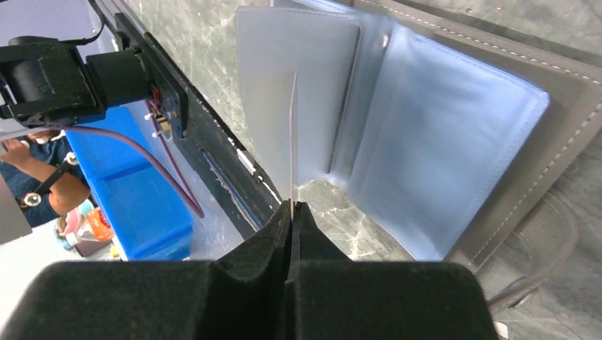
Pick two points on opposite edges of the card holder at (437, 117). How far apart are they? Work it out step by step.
Real size ≈ 12.4 cm
Opposite edges: (239, 61), (496, 181)
Size in the image = sqrt((496 - 239)^2 + (181 - 61)^2) = 284 px
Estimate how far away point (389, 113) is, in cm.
13.5
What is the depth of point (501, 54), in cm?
10.4
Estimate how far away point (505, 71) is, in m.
0.10
